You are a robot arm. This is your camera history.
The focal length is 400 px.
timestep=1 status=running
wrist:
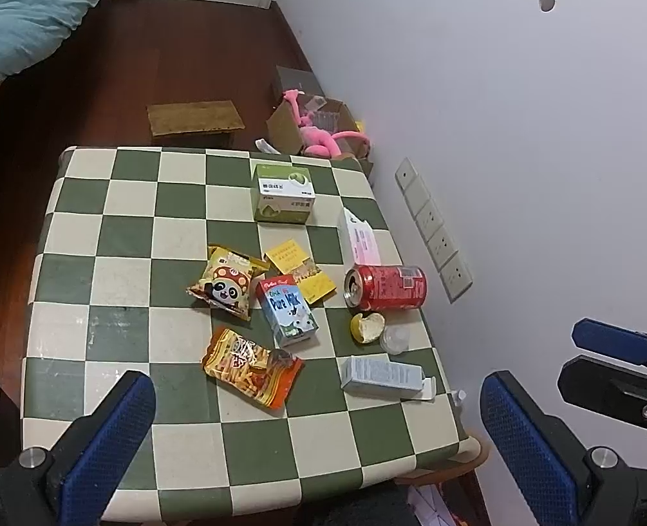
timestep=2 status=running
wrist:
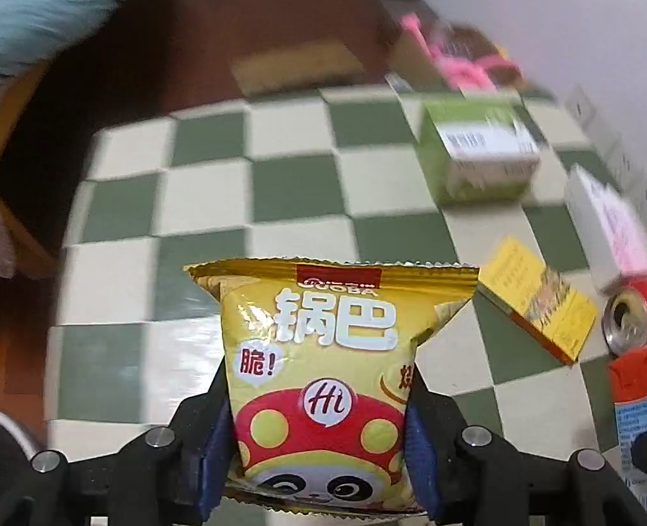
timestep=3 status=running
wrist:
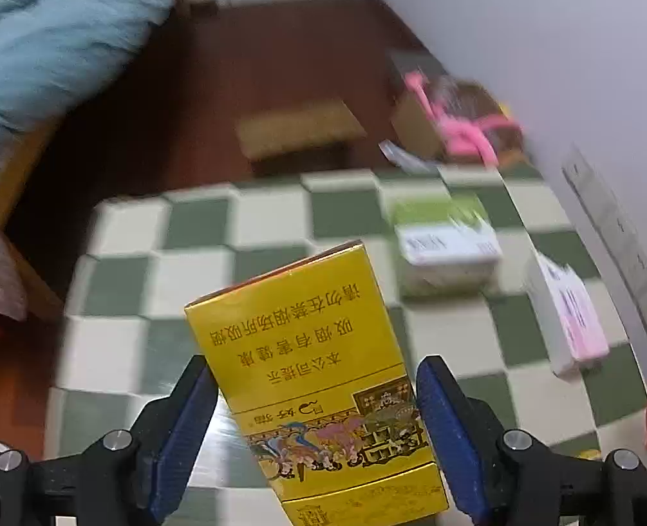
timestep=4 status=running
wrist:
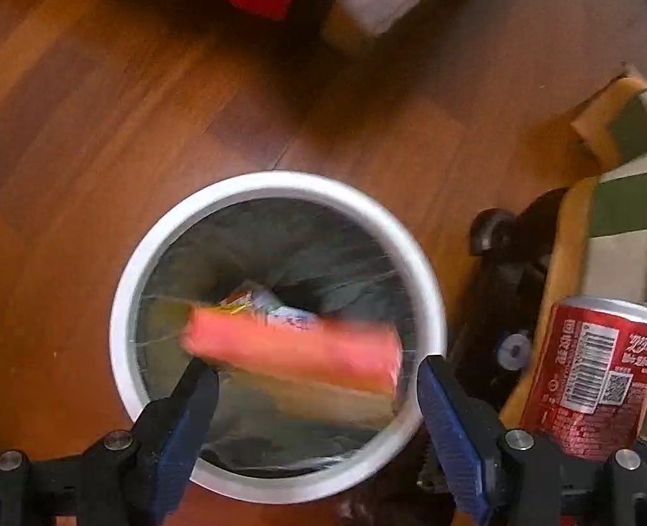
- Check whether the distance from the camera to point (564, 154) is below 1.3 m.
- Yes.
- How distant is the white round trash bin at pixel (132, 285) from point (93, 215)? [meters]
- Close to 0.324 m.
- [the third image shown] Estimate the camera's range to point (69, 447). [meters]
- Close to 0.264 m.
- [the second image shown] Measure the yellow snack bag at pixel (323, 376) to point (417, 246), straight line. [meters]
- approx 0.228 m
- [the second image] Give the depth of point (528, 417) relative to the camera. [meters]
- About 0.239 m.
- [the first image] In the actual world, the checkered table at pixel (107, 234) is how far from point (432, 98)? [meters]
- Roughly 0.893 m in a straight line.
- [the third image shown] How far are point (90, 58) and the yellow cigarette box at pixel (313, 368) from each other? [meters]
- It's about 0.935 m.
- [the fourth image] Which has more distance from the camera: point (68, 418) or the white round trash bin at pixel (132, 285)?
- That would be point (68, 418).
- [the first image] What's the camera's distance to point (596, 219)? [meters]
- 0.599 m or so.
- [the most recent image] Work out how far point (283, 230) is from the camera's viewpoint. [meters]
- Around 0.354 m.
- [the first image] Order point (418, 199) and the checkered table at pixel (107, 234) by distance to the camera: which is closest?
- The nearer one is the checkered table at pixel (107, 234).
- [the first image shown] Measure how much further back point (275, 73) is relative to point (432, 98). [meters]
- It's 0.621 m farther away.
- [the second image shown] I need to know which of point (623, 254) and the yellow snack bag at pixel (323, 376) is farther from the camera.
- Point (623, 254).
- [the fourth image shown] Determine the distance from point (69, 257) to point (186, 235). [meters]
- approx 0.320 m
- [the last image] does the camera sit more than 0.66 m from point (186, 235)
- No.
